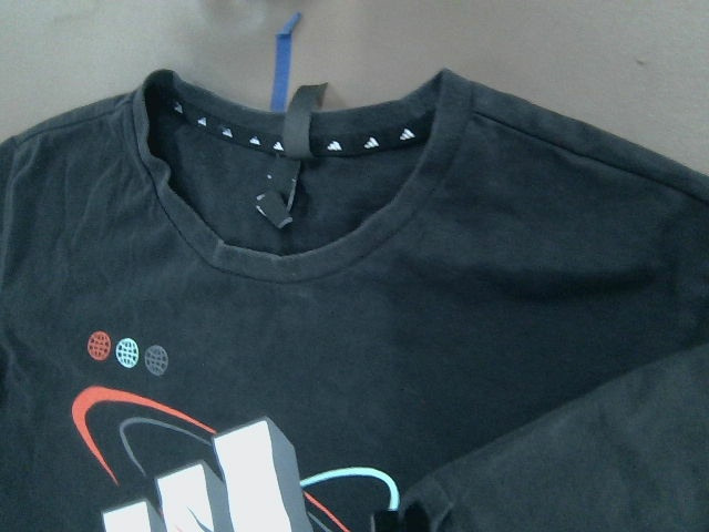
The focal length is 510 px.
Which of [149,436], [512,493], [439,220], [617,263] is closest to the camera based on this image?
[512,493]

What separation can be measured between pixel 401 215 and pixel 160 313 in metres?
0.161

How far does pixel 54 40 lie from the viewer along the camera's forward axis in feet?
1.200

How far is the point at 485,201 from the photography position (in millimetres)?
247

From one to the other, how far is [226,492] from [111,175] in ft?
0.690

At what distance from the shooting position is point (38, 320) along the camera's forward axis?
34.5cm

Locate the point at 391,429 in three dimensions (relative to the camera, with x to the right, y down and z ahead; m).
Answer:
(0.018, 0.082, 0.253)

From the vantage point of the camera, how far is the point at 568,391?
0.746 ft

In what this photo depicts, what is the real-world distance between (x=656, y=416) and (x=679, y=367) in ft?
0.076

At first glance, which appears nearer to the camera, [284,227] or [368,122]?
[368,122]

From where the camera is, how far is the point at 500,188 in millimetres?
245

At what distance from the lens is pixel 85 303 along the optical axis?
334mm

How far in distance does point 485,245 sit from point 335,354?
0.096m

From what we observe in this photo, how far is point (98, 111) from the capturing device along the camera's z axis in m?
0.339

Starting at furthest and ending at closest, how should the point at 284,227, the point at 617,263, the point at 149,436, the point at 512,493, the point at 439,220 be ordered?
the point at 149,436, the point at 284,227, the point at 439,220, the point at 617,263, the point at 512,493

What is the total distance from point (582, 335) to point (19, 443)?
0.355 metres

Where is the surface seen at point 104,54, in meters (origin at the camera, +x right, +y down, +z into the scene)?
(-0.171, -0.142, 0.347)

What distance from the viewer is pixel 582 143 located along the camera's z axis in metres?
0.235

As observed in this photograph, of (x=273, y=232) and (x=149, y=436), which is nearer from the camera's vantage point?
(x=273, y=232)

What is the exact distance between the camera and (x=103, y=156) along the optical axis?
33.7 cm

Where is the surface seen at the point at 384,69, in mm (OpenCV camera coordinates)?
(16, -105, 274)

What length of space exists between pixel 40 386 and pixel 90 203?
4.97 inches
